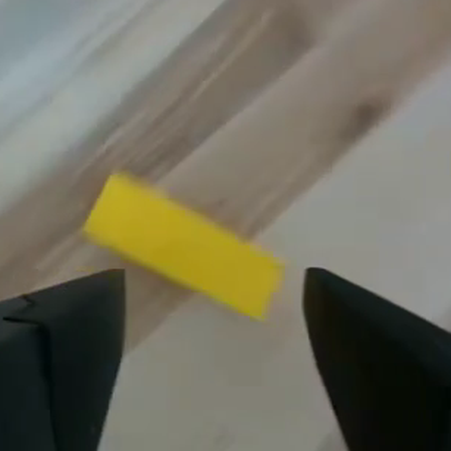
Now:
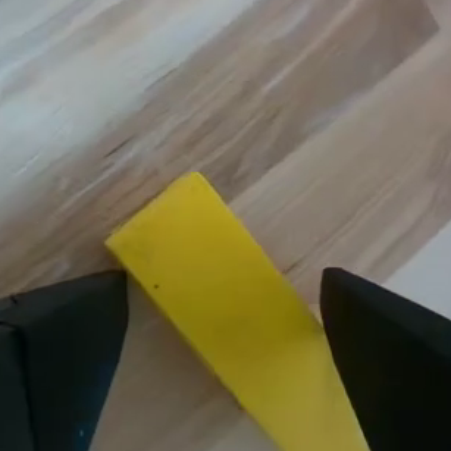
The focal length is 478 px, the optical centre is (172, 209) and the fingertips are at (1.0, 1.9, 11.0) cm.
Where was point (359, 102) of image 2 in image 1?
[259, 97]
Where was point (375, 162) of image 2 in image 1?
[273, 134]
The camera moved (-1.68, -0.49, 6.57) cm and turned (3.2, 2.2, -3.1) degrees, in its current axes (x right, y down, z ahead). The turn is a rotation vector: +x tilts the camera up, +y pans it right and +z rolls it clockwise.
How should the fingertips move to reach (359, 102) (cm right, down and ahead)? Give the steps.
In image 1: (259, 97)
Lens distortion: small
Corrected for the turn = (259, 97) rotated by (-3.2, -2.2, 3.1) degrees = (244, 130)
Parallax in x = 244 - 359 = -115 px
Pixels from centre = 244 - 172 = 72 px
Depth = (focal length * move right - pixels from centre * move ahead) / parallax = (478 * (-1.68) - 72 * 6.57) / (-115) = (-803.04 - 473.04) / (-115) = -1276.08 / (-115) = 11.1 cm
Right of the camera = (x - centre x) * depth / focal length = (359 - 172) * 11.1 / 478 = 4.3 cm
Down from the camera = (y - centre y) * depth / focal length = (102 - 209) * 11.1 / 478 = -2.5 cm
From the fingertips = (right, down, depth) - fingertips = (4.3, -2.5, 11.1) - (1.0, 1.9, 11.0) = (3.3, -4.4, 0.1) cm
Is that point where the fingertips would close? no
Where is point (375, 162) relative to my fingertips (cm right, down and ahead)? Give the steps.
In image 1: (273, 134)
Lens distortion: small
Corrected for the turn = (273, 134) rotated by (-3.2, -2.2, 3.1) degrees = (256, 167)
Parallax in x = 256 - 375 = -119 px
Pixels from centre = 256 - 172 = 84 px
Depth = (focal length * move right - pixels from centre * move ahead) / parallax = (478 * (-1.68) - 84 * 6.57) / (-119) = (-803.04 - 551.88) / (-119) = -1354.92 / (-119) = 11.4 cm
Right of the camera = (x - centre x) * depth / focal length = (375 - 172) * 11.4 / 478 = 4.8 cm
Down from the camera = (y - centre y) * depth / focal length = (162 - 209) * 11.4 / 478 = -1.1 cm
From the fingertips = (right, down, depth) - fingertips = (4.8, -1.1, 11.4) - (1.0, 1.9, 11.0) = (3.8, -3.0, 0.4) cm
Is that point where the fingertips would close? no
